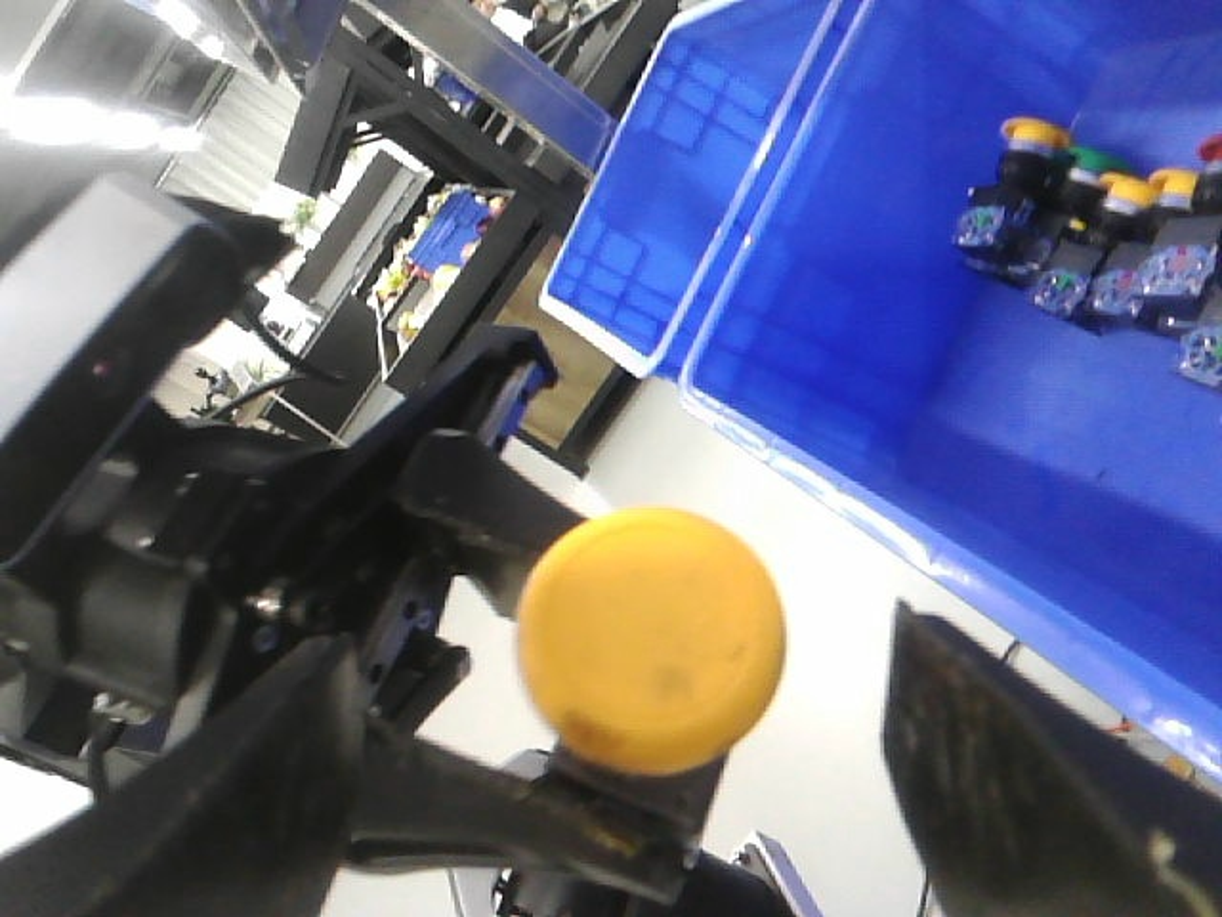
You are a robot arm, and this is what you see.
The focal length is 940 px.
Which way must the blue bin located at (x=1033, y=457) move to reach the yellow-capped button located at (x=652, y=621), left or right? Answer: left
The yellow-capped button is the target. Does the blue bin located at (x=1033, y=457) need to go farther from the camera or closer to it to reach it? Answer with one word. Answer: closer
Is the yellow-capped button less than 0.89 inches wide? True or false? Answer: false
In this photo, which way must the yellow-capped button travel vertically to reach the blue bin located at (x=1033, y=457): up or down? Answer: up
